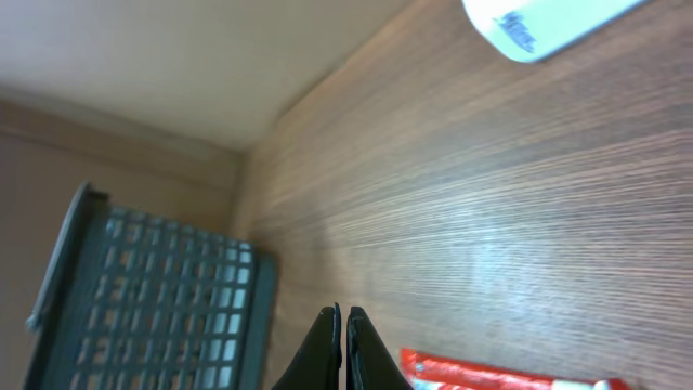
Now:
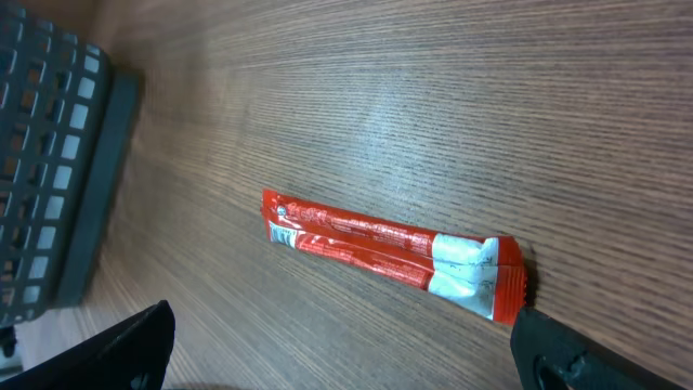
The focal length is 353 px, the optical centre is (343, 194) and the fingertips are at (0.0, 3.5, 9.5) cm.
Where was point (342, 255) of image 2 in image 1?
out of view
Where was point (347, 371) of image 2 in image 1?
out of view
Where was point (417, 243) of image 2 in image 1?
[539, 388]
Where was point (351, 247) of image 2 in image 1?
out of view
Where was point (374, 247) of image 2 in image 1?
out of view
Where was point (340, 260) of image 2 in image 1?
out of view
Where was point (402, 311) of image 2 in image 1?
out of view
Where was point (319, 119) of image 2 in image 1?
[432, 285]
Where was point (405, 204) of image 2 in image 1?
[521, 352]
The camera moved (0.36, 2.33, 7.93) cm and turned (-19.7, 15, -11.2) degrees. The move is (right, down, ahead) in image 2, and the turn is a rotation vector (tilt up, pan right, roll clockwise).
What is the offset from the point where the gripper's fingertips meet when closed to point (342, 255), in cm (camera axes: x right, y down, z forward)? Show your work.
In image 1: out of view, so can't triangulate
Depth by eye ≈ 17.0 cm
Right of the camera = (x − centre x) × depth / focal length = (342 − 343) × 17.0 / 353 = 0.0 cm
Down from the camera = (y − centre y) × depth / focal length = (255 − 194) × 17.0 / 353 = 2.9 cm
Offset = (right, down, depth) − fingertips = (0.0, 2.9, 17.0) − (0.0, 3.5, 9.5) = (0.0, -0.6, 7.5) cm
Is that point where the fingertips would close? no
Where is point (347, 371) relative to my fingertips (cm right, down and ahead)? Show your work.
In image 1: out of view, so can't triangulate
Depth by eye ≈ 17.2 cm
Right of the camera = (x − centre x) × depth / focal length = (347 − 343) × 17.2 / 353 = 0.2 cm
Down from the camera = (y − centre y) × depth / focal length = (371 − 194) × 17.2 / 353 = 8.6 cm
Offset = (right, down, depth) − fingertips = (0.2, 8.6, 17.2) − (0.0, 3.5, 9.5) = (0.2, 5.1, 7.7) cm
Is that point where the fingertips would close? no
